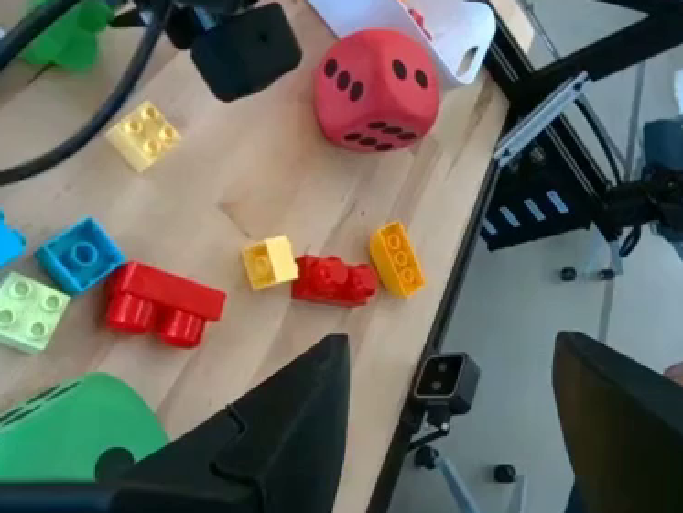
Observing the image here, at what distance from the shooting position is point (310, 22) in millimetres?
541

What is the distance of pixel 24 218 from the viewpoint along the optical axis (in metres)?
0.351

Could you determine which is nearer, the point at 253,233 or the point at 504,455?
the point at 253,233

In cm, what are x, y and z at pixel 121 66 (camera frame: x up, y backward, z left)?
(12.7, -41.1, 14.5)

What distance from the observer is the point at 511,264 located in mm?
2189

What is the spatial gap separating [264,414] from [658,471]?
1.91 inches

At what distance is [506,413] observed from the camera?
1.966 m

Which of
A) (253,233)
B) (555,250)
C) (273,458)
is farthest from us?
(555,250)

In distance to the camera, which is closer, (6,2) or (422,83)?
(6,2)

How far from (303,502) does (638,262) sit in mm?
3339

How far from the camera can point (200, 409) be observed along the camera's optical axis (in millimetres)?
393

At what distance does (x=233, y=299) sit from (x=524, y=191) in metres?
0.563

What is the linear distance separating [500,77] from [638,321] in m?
2.522

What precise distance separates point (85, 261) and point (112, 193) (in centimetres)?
5.6

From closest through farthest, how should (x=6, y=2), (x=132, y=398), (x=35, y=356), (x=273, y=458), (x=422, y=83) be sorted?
(x=273, y=458) → (x=132, y=398) → (x=35, y=356) → (x=6, y=2) → (x=422, y=83)

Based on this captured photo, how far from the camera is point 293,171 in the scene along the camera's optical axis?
490mm

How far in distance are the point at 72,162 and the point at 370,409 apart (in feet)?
0.927

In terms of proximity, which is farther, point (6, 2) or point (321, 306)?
point (321, 306)

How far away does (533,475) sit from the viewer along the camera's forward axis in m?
1.992

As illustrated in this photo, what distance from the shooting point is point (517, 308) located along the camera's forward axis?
2.151m

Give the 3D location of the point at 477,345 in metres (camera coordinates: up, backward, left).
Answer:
(-0.295, -1.938, -0.453)

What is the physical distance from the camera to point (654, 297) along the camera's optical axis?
3.031 meters

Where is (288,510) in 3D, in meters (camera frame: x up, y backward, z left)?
(-0.029, -0.069, 0.006)
